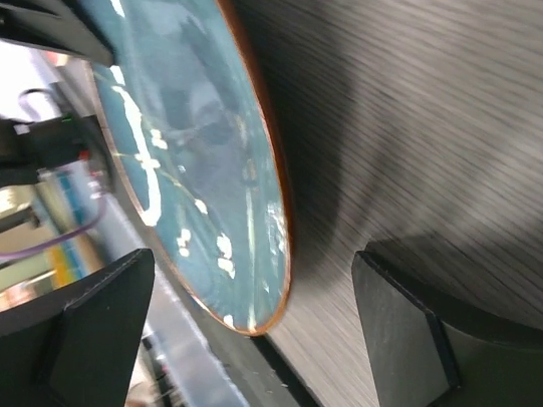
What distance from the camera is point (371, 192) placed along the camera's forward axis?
0.134 m

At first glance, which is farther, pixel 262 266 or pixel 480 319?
pixel 262 266

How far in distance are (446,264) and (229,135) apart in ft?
0.348

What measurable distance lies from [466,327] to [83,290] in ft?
0.288

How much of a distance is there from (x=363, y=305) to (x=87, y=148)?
474 mm

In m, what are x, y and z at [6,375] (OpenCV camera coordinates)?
(-0.043, 0.028, 0.062)

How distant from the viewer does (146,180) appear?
283mm

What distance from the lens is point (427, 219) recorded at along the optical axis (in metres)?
0.119

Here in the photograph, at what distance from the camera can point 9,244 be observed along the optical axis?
140.2 cm

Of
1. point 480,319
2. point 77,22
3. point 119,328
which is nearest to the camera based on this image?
point 480,319

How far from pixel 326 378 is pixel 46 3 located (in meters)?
0.265

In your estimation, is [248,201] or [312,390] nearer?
[248,201]

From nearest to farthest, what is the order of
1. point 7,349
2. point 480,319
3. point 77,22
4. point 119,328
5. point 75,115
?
1. point 7,349
2. point 480,319
3. point 119,328
4. point 77,22
5. point 75,115

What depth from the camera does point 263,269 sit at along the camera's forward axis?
19.1 cm

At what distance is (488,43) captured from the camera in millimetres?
88

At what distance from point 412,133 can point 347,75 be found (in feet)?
0.091

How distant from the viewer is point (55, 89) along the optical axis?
21.89 inches

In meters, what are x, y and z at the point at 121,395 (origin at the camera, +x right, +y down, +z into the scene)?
(-0.045, 0.057, 0.114)

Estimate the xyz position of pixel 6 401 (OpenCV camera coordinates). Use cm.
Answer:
(-4.4, 3.3, 6.3)

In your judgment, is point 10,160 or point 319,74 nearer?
point 319,74

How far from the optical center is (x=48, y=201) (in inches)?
34.93

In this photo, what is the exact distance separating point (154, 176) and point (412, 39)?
21.0 centimetres

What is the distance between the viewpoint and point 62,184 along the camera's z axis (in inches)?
35.56
